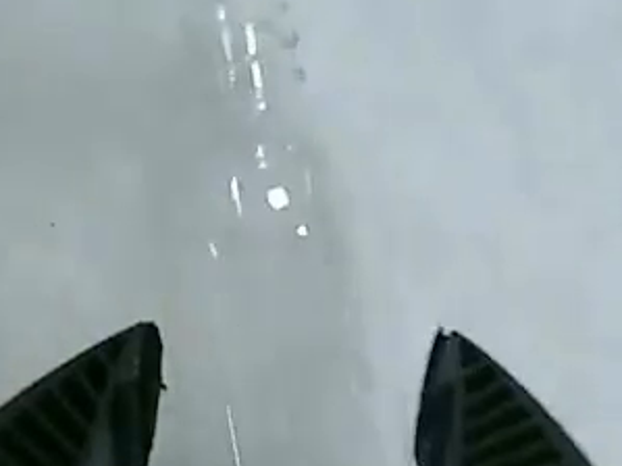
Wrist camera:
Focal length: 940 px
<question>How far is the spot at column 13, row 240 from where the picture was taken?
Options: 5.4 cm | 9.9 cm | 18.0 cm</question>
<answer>18.0 cm</answer>
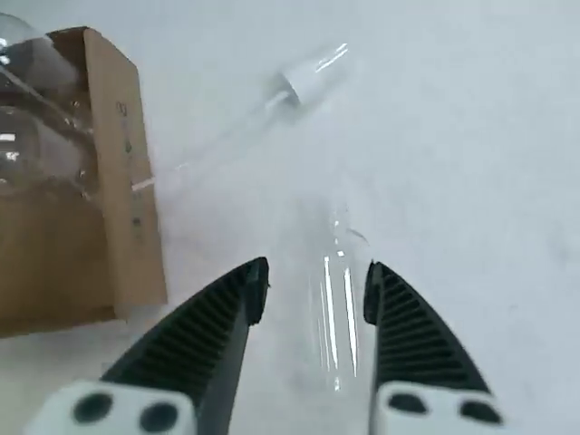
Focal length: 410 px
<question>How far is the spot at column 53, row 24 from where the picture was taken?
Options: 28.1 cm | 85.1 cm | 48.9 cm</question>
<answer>28.1 cm</answer>
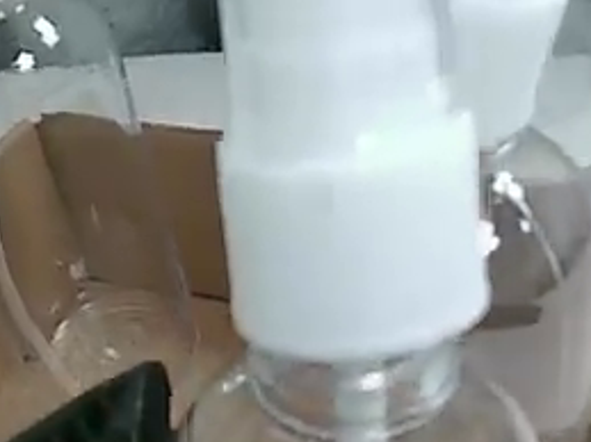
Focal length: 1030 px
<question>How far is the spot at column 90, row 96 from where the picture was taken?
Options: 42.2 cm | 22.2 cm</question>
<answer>22.2 cm</answer>
